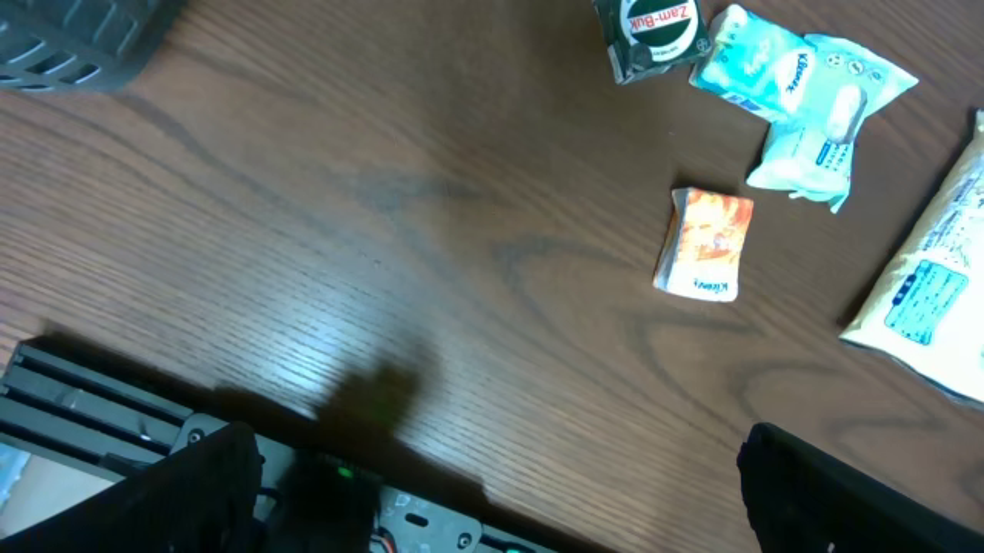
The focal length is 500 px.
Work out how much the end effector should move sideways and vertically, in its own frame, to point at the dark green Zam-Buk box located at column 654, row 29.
105 mm to the right, then 75 mm up
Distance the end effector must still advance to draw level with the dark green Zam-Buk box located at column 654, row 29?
296 mm
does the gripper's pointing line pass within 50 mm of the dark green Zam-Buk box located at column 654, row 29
Nope
